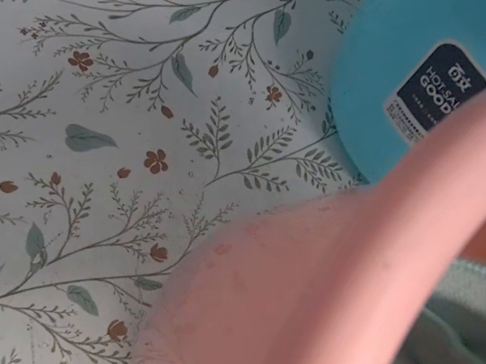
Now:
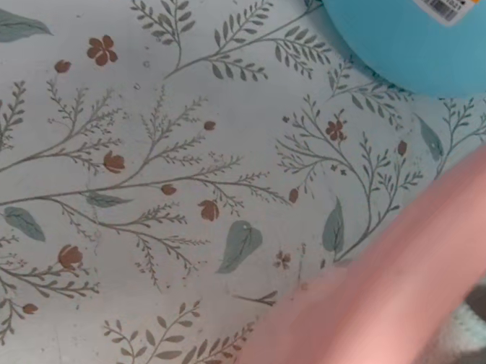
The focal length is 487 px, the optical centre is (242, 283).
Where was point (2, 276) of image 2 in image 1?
[61, 343]
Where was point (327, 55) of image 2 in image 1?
[339, 173]
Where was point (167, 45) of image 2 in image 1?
[209, 159]
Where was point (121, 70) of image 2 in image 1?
[170, 178]
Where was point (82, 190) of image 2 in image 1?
[131, 275]
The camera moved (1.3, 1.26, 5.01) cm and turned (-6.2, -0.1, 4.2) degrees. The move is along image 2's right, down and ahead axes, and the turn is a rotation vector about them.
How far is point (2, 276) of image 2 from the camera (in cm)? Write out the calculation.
Match in image 1: (61, 343)
Lens distortion: small
Without the rotation = (61, 343) rotated by (6.2, 0.1, -4.2) degrees = (66, 303)
Shift in x = 66 − 2 = 64 px
Pixels from centre = 66 − 242 = -176 px
Depth = (focal length × move right − pixels from centre × move ahead) ÷ shift = (487 × 1.3 − (-176) × 5.01) ÷ 64 = (633.1 − (-881.76)) ÷ 64 = 1514.86 ÷ 64 = 23.7 cm
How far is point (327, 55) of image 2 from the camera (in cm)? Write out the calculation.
Match in image 1: (339, 173)
Lens distortion: small, but non-square pixels can throw off triangulation
Estimated depth ≈ 30.8 cm
